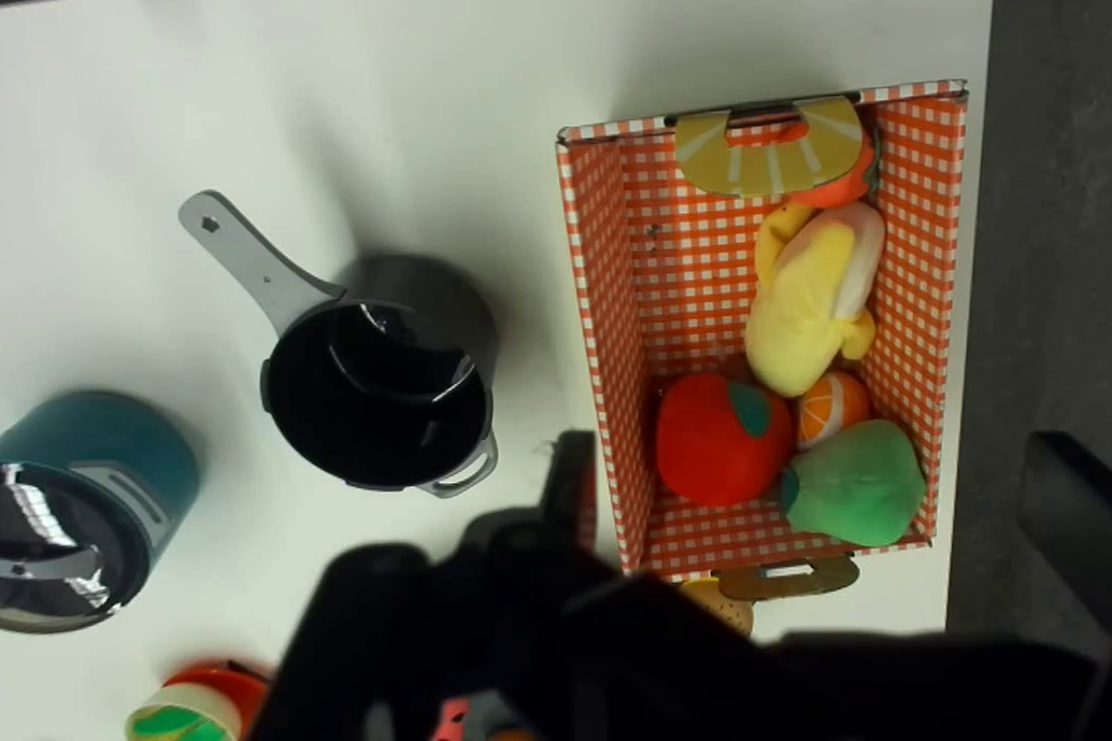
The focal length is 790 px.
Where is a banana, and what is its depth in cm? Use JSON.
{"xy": [806, 305], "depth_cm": 41.5}
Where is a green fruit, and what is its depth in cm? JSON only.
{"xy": [859, 483], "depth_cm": 41.8}
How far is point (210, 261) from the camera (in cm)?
45.6
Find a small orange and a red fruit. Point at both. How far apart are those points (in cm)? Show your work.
Small orange: at (831, 407), depth ≈ 46.9 cm
Red fruit: at (724, 441), depth ≈ 43.8 cm
Gap in the image plane ≈ 6.9 cm
Depth gap = 46.9 - 43.8 = 3.1 cm
Straight-line distance = √(gap in the image plane² + depth gap²) = √(6.9² + 3.1²) = 7.6 cm
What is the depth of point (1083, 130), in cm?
124.9
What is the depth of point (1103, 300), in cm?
139.4
